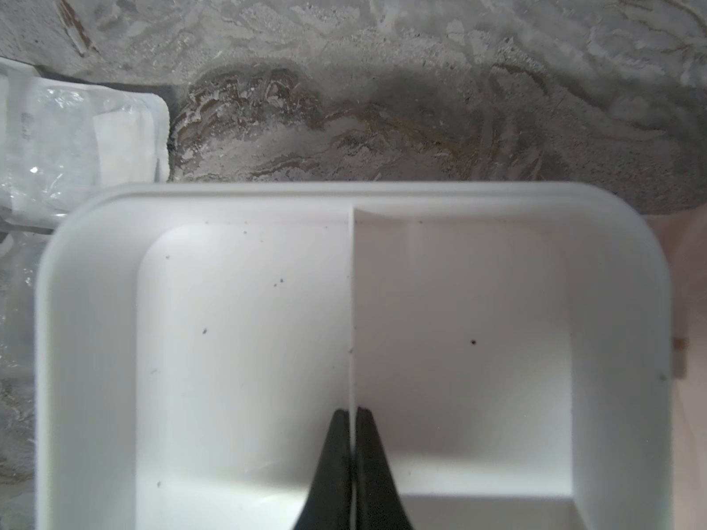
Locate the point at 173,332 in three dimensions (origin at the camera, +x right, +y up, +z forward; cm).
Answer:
(-6.2, -2.2, 10.4)

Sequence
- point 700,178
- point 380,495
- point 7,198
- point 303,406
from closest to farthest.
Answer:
1. point 380,495
2. point 303,406
3. point 700,178
4. point 7,198

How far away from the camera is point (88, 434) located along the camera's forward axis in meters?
0.097

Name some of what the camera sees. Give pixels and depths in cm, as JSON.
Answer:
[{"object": "white tray", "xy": [85, 343], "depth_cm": 9.4}]

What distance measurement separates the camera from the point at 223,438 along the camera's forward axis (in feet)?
0.351

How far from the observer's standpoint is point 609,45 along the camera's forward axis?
19.4 cm

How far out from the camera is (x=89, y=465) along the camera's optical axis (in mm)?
98

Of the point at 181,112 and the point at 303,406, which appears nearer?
the point at 303,406

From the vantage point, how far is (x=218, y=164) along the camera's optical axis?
211mm

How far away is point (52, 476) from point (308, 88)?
0.710 feet

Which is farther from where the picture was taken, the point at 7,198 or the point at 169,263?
the point at 7,198

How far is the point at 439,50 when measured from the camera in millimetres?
200

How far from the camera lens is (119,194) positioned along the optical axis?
9.2 cm

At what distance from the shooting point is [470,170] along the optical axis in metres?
0.203

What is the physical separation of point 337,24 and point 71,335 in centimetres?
22.1

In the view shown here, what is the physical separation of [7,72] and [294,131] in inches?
8.42

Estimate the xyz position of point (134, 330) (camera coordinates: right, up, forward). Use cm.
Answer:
(-7.6, -2.1, 10.5)

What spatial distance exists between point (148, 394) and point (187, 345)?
0.022 meters
